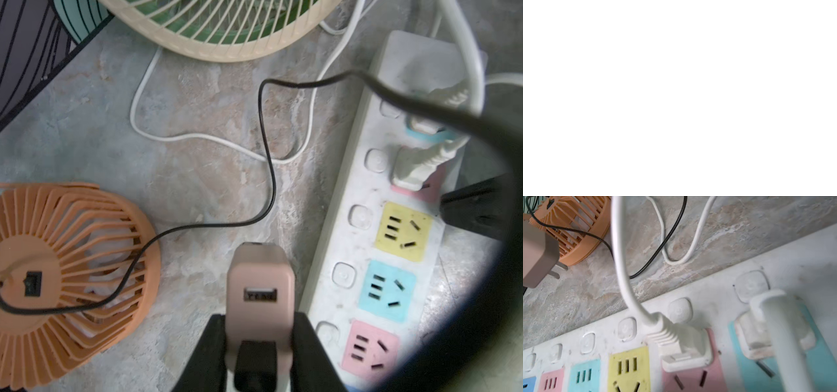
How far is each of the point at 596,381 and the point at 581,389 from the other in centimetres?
1.5

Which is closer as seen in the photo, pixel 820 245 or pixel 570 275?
pixel 820 245

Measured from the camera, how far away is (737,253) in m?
0.16

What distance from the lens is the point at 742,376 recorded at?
0.10 meters

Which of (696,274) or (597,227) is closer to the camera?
(696,274)

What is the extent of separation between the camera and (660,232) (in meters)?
0.22

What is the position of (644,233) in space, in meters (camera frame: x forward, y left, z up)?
(0.231, 0.046, 0.072)

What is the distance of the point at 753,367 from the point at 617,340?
0.09 m

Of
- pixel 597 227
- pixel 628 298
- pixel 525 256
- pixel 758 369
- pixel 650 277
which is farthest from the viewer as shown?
pixel 597 227

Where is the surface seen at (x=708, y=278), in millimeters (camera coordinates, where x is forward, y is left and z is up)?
(128, -17, 10)

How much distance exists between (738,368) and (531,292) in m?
0.39

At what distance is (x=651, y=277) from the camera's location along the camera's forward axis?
193 millimetres

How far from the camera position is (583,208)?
238 mm

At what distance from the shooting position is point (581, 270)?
0.26 metres

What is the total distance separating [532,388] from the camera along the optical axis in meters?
0.15

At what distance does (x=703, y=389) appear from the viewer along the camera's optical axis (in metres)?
0.10

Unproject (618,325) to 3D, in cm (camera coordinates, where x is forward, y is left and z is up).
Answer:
(13.9, 4.9, -2.3)

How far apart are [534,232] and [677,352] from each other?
0.13m

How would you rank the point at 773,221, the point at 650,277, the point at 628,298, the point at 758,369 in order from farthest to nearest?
the point at 650,277 → the point at 773,221 → the point at 758,369 → the point at 628,298

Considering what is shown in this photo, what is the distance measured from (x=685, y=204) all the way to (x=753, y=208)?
0.07 meters

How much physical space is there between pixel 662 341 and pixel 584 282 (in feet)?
0.68

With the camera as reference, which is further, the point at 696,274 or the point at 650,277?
the point at 650,277

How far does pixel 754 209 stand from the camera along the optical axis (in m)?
0.17
